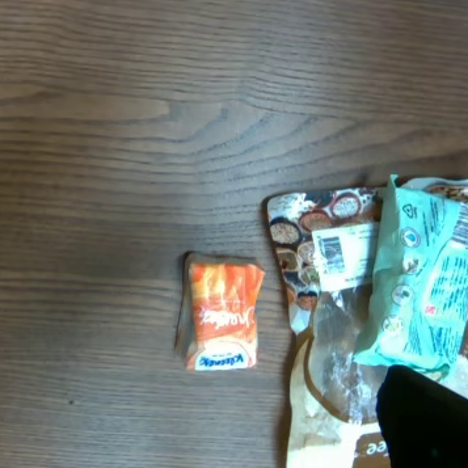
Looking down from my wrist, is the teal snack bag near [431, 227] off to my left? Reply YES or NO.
NO
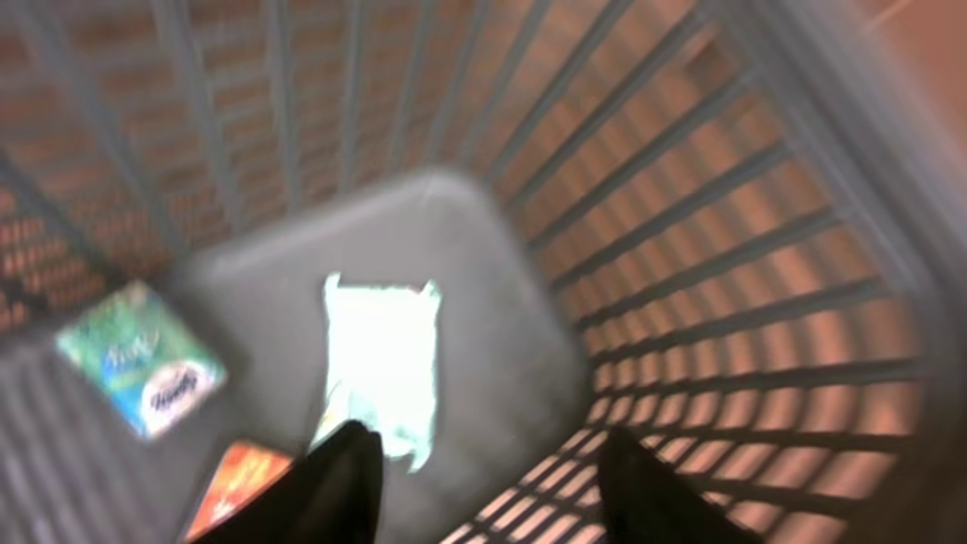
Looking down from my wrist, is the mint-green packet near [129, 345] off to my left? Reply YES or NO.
YES
